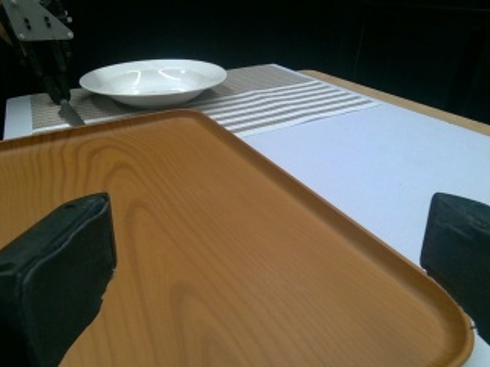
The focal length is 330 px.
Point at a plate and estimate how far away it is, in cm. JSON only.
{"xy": [146, 81], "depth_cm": 54.8}
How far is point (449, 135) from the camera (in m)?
0.402
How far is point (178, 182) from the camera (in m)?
0.297
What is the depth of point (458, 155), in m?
0.357
